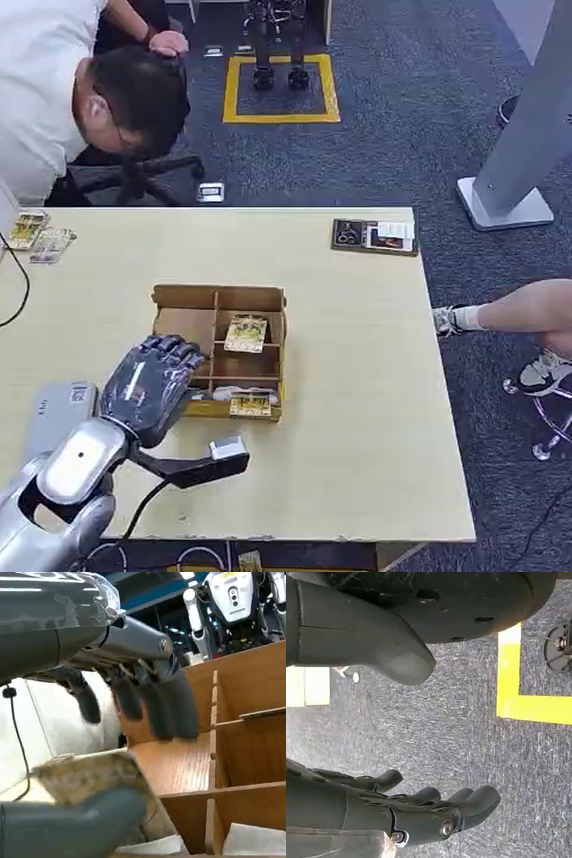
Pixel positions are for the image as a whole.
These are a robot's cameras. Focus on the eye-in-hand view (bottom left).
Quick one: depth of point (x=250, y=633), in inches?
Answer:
69.6 inches from the camera.
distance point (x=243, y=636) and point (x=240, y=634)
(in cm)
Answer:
Around 1.7 centimeters, point to point.
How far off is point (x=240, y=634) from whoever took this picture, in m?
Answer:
About 1.781 meters.
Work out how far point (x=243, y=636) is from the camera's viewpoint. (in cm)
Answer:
Roughly 178.2 centimeters.
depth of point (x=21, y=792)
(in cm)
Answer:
Point (x=21, y=792) sits about 51.9 centimeters away.
